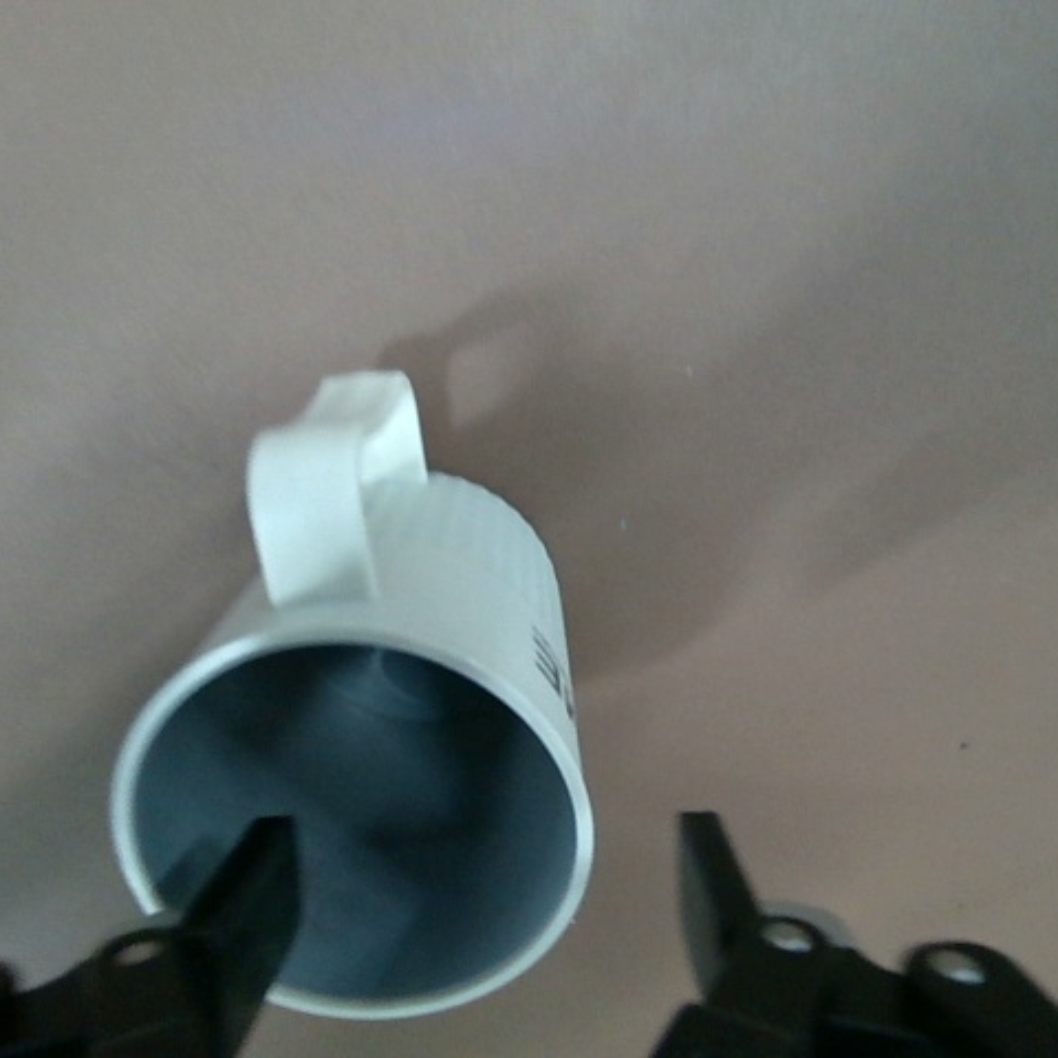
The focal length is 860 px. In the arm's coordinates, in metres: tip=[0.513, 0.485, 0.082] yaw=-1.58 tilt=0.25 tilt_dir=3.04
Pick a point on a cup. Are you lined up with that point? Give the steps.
Cup: at (402, 761)
Spot straight below the gripper: (502, 735)
Error right in the image ≈ -0.024 m
Error up in the image ≈ -0.008 m
Image right, in the arm's axes = (cos(yaw), sin(yaw)) = (cos(-1.58), sin(-1.58)) = (-0.009, -1.000)
Image up, in the arm's axes = (-sin(yaw), cos(yaw)) = (1.000, -0.009)
Move = error right × image right + error up × image up = -0.024 × (-0.009, -1.000) + (-0.008) × (1.000, -0.009) = (-0.008, 0.024) m
Goal = tip + move = (0.513, 0.485) + (-0.008, 0.024) = (0.505, 0.509) m
Length of the move = √((-0.008)² + 0.024²) = 0.025 m
Lined up (within 0.02 m)? 0.025 ≥ 0.02, so no
